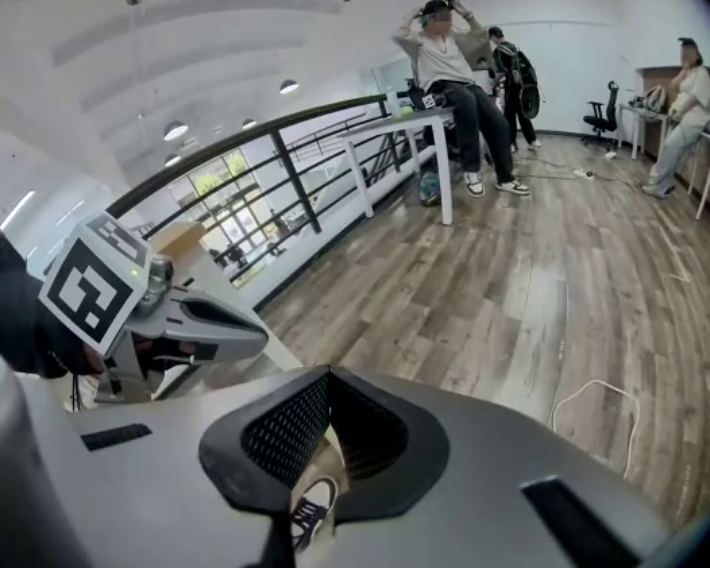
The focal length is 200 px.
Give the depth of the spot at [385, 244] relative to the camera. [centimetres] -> 138.0
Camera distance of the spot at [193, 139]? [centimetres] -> 377.8
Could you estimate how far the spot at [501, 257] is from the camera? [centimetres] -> 99.9
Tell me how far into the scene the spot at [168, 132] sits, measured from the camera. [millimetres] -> 2109
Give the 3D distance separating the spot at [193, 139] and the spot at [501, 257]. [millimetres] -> 7047
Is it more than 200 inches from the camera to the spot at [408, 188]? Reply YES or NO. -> NO
